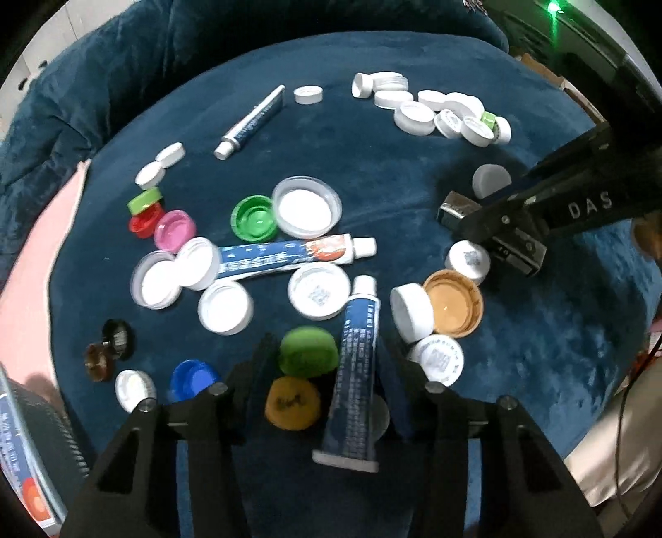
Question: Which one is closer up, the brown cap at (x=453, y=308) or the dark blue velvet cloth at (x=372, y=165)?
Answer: The brown cap.

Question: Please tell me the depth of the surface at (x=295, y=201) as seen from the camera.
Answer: About 6.0 inches.

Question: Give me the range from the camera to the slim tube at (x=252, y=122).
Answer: About 7.9 inches.

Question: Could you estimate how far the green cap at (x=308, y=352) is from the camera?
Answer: About 5.0 inches.

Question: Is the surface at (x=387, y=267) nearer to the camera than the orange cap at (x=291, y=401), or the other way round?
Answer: The orange cap at (x=291, y=401).

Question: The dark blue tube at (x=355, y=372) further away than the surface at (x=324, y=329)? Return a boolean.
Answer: False

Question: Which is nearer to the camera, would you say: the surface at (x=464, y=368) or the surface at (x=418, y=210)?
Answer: The surface at (x=464, y=368).

